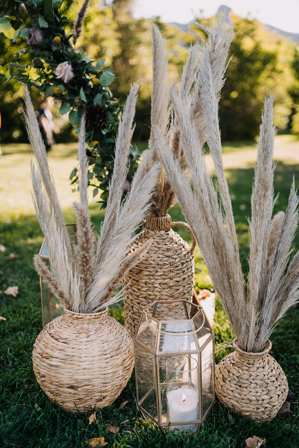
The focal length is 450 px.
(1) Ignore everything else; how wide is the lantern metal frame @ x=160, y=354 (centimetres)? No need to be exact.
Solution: ~19 centimetres
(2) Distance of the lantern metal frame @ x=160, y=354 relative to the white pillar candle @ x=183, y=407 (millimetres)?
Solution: ~153 millimetres
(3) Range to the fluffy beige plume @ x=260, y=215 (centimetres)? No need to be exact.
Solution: ~105 centimetres
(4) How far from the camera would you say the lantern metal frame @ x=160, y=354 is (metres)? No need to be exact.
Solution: ~1.00 metres
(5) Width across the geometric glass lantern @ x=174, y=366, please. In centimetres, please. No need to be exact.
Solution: ~19 centimetres
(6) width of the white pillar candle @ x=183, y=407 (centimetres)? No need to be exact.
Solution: ~7 centimetres
